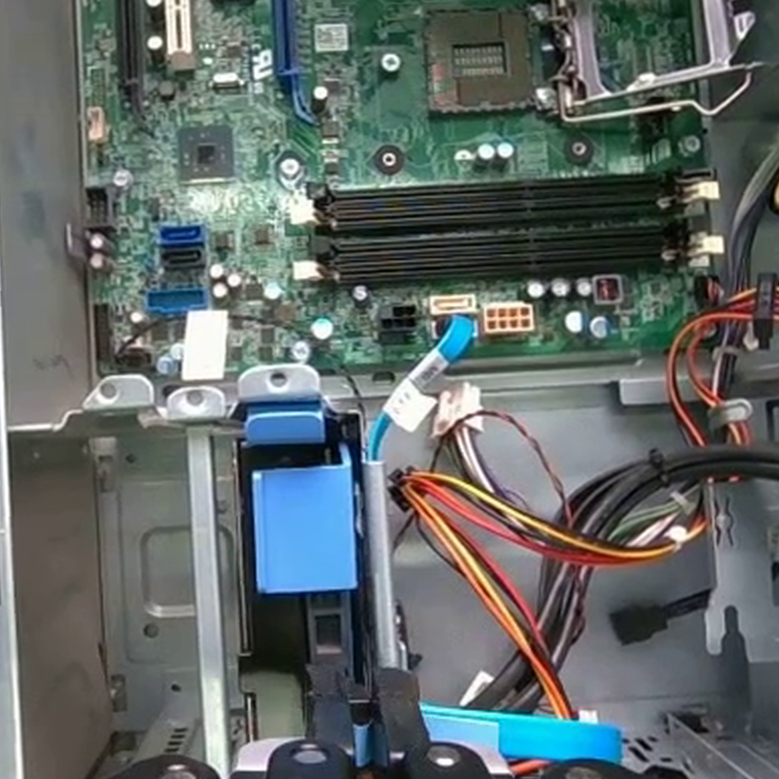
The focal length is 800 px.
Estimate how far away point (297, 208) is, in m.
0.304
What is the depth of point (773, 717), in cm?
29.7
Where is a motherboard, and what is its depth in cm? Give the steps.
Position in the image: (334, 154)
Edge pixels: (86, 140), (702, 124)
Size in pixels = √((702 − 86)² + (140 − 124)²) = 616 px
Real size ≈ 24.6 cm
Depth = focal length × real size ÷ size in pixels = 800 × 24.6 ÷ 616 = 31.9 cm
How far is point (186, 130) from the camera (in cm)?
31.9
